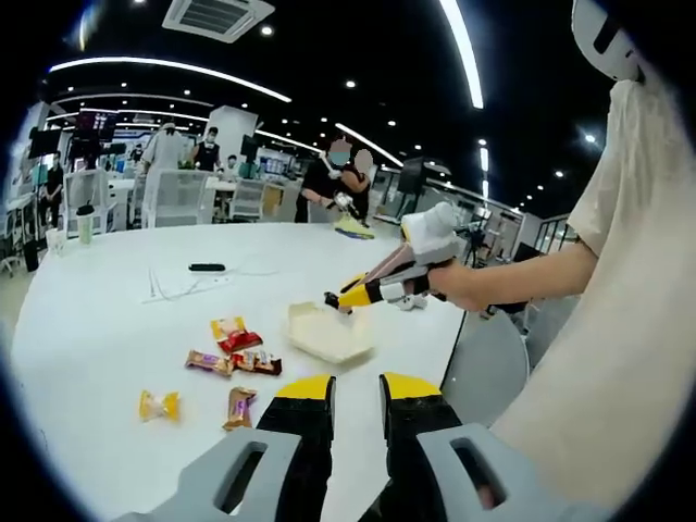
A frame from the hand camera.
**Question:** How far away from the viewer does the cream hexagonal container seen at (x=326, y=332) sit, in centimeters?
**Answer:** 50.1 cm

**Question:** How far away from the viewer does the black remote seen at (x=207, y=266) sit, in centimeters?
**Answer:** 58.6 cm

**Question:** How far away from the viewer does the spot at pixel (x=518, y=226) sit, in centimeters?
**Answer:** 465.2 cm

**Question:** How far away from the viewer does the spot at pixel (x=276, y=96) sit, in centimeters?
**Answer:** 315.0 cm

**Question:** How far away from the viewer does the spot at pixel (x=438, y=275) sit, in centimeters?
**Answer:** 29.0 cm

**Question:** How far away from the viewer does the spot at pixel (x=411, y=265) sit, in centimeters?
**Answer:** 32.1 cm

